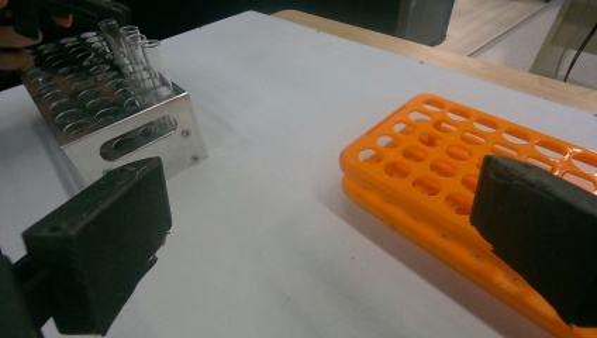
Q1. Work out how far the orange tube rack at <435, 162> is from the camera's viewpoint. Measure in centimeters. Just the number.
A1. 21.6

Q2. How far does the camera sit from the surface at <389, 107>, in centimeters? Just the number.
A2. 35.5

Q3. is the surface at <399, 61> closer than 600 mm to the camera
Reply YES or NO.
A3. YES

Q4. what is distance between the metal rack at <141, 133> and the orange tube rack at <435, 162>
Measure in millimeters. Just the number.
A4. 240

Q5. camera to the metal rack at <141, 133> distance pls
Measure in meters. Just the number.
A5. 0.266

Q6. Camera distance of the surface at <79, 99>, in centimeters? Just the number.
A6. 26.0

